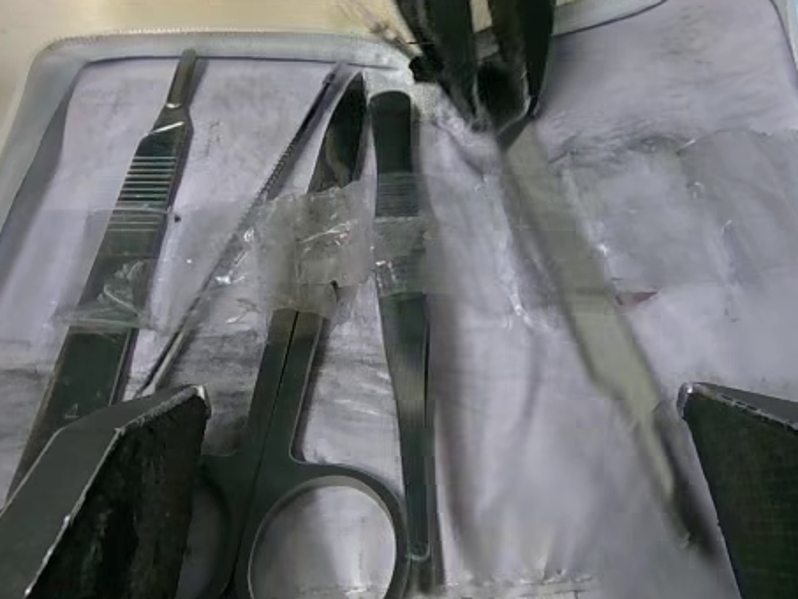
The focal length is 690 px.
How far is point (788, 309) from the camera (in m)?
0.105
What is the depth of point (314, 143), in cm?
13.5
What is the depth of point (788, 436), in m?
0.075
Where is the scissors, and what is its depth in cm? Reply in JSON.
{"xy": [256, 478], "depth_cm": 9.4}
